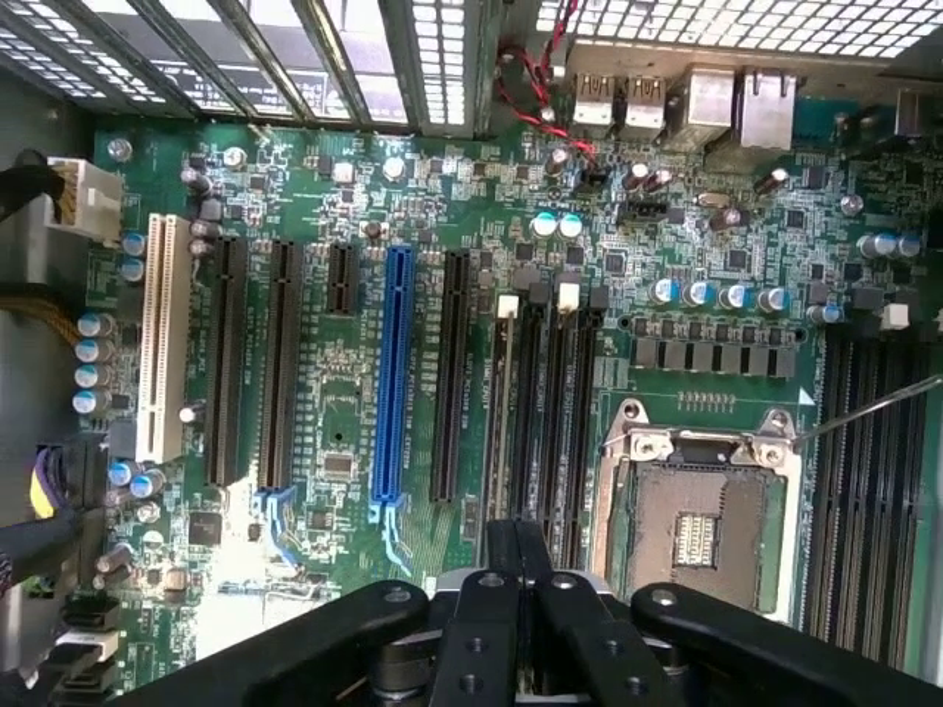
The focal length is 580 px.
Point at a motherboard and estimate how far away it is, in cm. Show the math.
Location: (385, 345)
Endpoints: (81, 407), (824, 383)
Size in pixels = sqrt((824 - 81)^2 + (407 - 383)^2) = 743 px
Physical size: about 27.1 cm
Distance from the camera = focal length * physical size / size in pixels = 580 * 27.1 / 743 = 21.2 cm
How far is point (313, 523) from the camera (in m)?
0.215
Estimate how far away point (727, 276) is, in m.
0.215
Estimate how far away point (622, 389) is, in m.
0.215
